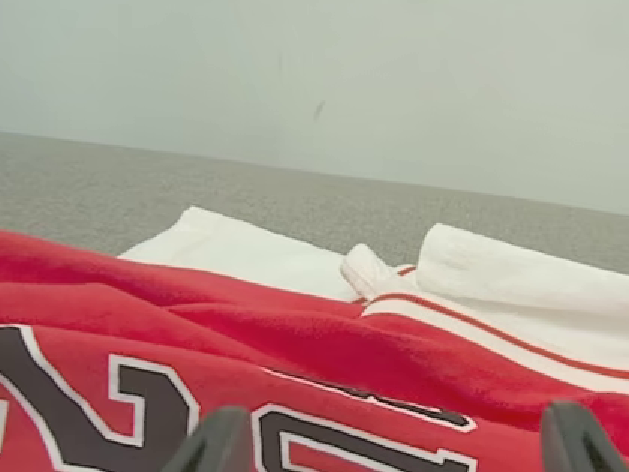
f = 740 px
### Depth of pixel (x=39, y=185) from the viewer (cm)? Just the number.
41.7

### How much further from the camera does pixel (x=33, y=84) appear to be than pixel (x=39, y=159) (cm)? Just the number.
24.7

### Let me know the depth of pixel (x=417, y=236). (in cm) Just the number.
38.5

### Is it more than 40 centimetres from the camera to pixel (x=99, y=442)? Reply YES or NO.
NO

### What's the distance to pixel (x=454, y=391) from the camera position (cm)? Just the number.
21.5

